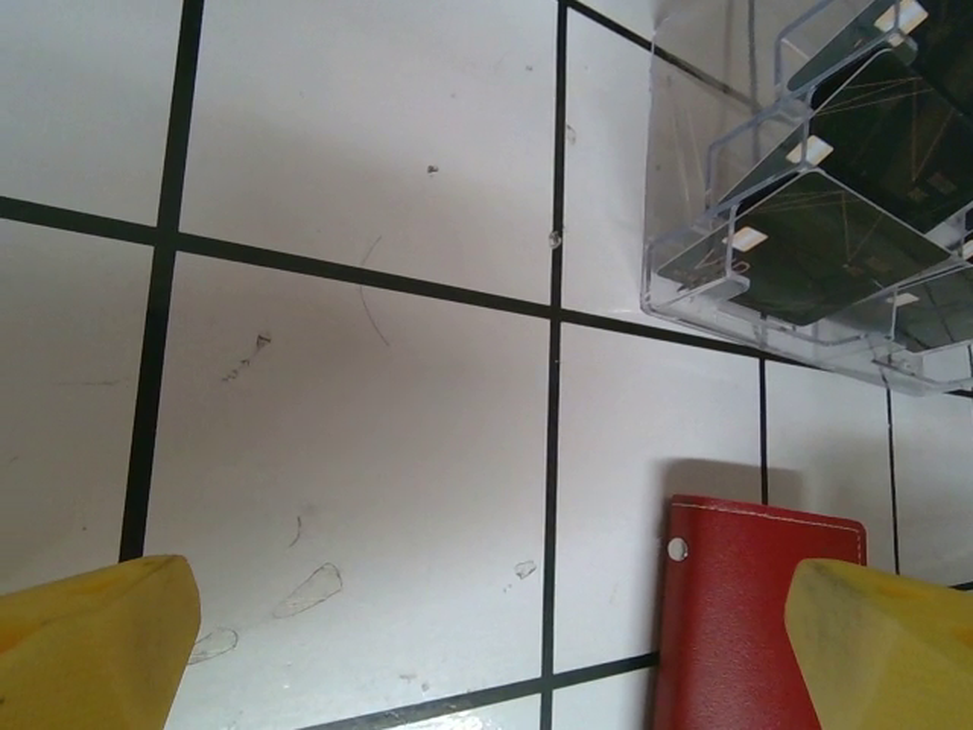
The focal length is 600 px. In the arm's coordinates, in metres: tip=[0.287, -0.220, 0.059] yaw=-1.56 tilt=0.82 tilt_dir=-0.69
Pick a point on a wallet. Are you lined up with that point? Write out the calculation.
Wallet: pixel (753, 609)
Spot straight below the gripper: (362, 545)
Offset right in the picture: about 0.114 m
Offset up in the picture: about -0.025 m
Picture right, in the arm's axes = (cos(yaw), sin(yaw)) = (cos(-1.56), sin(-1.56)) = (0.011, -1.000)
Picture up, in the arm's axes = (-sin(yaw), cos(yaw)) = (1.000, 0.011)
Move = offset right * picture right + offset up * picture up = 0.114 * (0.011, -1.000) + (-0.025) * (1.000, 0.011) = (-0.024, -0.114) m
Target = tip + move = (0.287, -0.220) + (-0.024, -0.114) = (0.263, -0.334) m
Distance to move = sqrt((-0.024)^2 + (-0.114)^2) = 0.116 m
Lined up (within 0.02 m)? 0.116 >= 0.02, so no
